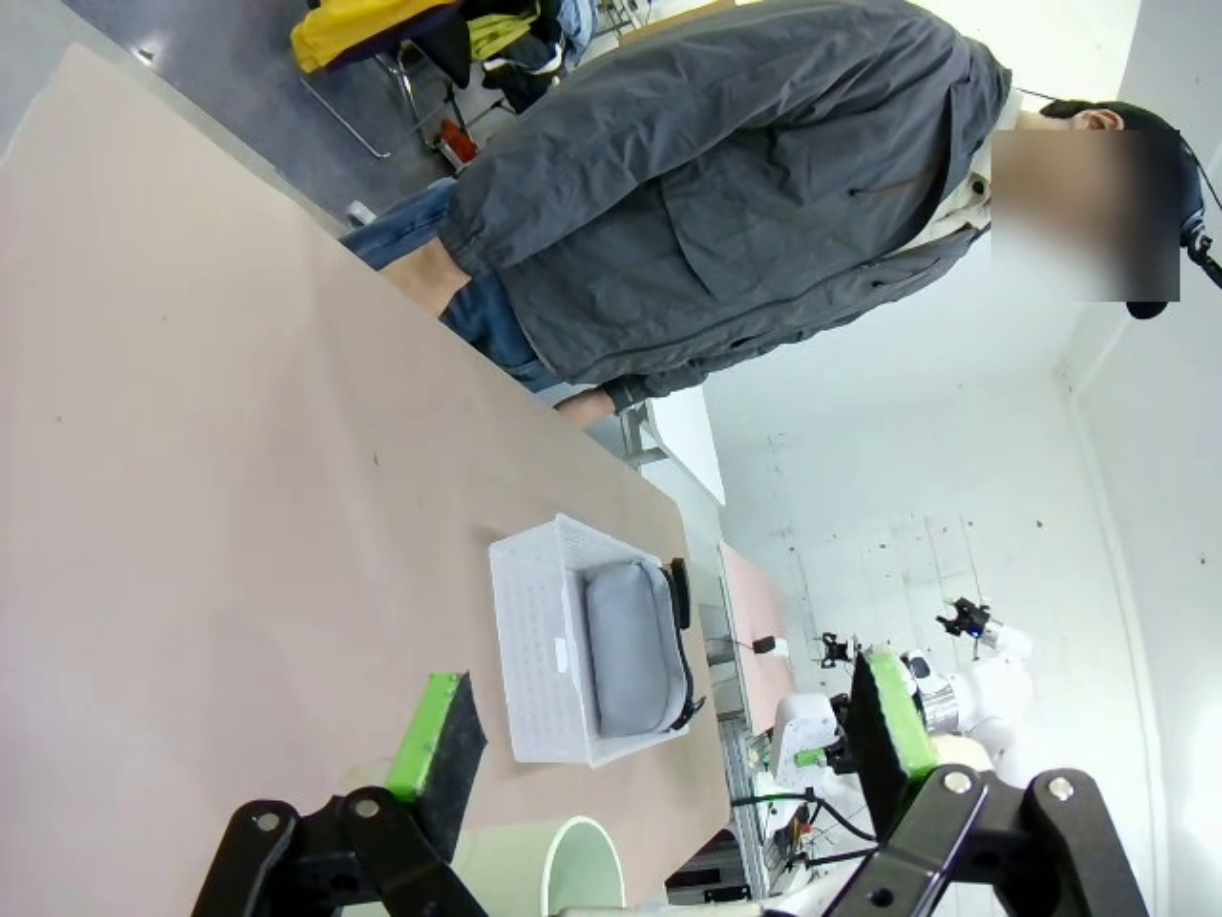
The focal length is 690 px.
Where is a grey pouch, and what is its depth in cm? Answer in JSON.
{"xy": [631, 652], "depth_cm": 70.8}
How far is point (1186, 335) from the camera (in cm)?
210.9
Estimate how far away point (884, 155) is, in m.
0.58
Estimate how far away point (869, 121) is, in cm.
56.3
